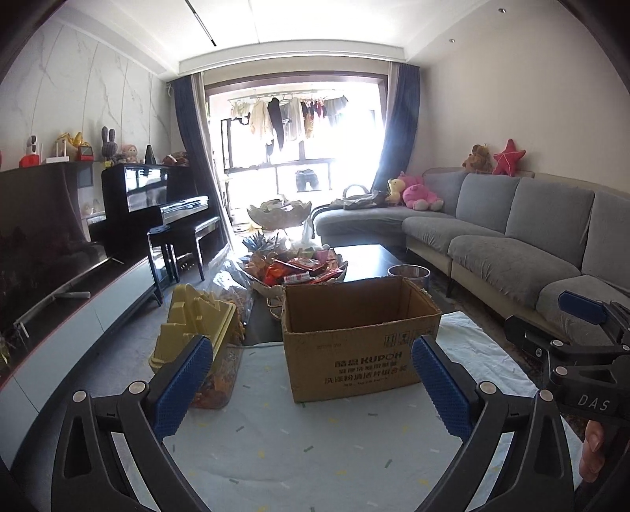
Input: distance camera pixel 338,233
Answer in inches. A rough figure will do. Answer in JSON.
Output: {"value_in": 80}
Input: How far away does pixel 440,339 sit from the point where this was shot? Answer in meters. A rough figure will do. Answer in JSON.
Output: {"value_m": 0.47}
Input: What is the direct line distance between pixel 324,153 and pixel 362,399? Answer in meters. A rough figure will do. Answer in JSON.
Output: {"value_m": 4.25}
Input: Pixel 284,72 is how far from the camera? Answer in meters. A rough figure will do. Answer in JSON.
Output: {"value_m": 2.17}
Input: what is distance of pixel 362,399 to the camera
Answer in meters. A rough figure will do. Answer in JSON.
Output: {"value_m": 0.35}
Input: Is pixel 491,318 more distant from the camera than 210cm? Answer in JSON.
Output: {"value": false}
